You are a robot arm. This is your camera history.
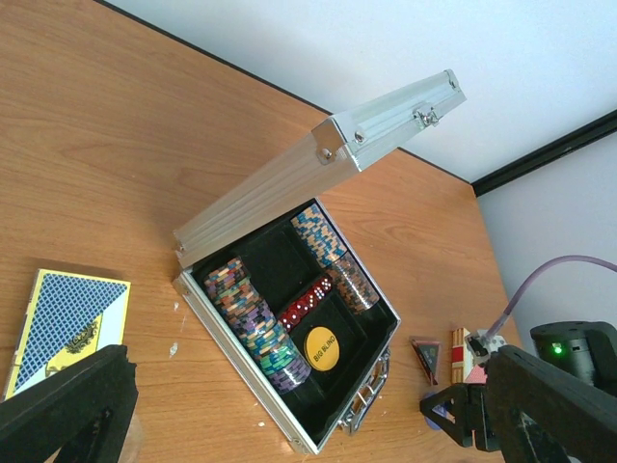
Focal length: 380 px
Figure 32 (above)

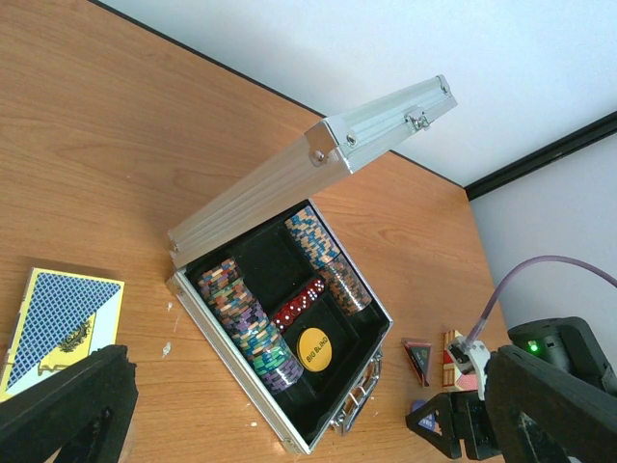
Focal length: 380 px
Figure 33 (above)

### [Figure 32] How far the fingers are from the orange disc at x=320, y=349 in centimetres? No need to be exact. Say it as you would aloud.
Thirty-three centimetres

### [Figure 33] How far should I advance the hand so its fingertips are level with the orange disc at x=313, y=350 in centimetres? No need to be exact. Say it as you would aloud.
Twenty-six centimetres

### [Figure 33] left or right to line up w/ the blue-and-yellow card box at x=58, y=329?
Left

